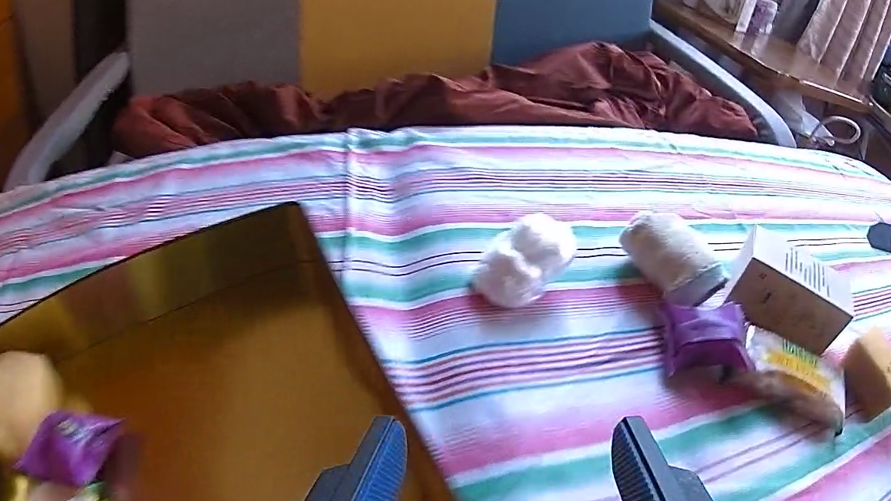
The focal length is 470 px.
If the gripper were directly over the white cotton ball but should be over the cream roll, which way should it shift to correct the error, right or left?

Right

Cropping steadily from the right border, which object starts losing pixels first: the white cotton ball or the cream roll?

The cream roll

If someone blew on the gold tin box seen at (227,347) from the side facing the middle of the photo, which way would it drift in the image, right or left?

Left

